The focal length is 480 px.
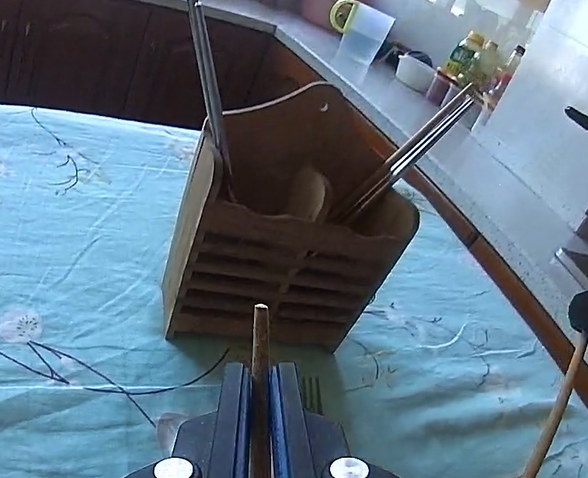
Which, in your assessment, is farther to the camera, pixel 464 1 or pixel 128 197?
pixel 464 1

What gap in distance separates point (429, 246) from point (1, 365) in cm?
51.6

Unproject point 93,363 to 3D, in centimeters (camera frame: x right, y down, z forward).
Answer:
(-12.9, 8.0, 28.5)

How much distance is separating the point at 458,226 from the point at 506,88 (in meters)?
0.624

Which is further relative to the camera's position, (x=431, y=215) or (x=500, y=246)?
(x=431, y=215)

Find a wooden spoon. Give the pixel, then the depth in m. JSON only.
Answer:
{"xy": [310, 194], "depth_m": 0.308}

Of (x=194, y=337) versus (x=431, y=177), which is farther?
(x=431, y=177)

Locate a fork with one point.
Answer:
[312,395]

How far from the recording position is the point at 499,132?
102.1cm

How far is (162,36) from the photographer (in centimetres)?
120.2

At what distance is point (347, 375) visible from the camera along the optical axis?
1.220 feet

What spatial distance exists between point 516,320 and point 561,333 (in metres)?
0.065

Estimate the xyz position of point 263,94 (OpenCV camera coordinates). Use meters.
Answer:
(-0.082, -0.412, 1.328)

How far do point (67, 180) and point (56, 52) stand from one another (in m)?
0.913

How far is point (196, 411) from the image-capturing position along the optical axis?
29.1 cm

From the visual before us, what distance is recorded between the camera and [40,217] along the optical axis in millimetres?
368

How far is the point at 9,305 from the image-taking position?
288 mm

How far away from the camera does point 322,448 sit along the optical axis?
0.257 feet

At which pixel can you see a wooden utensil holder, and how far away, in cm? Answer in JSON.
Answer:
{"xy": [290, 261], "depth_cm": 31.2}

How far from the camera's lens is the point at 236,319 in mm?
335
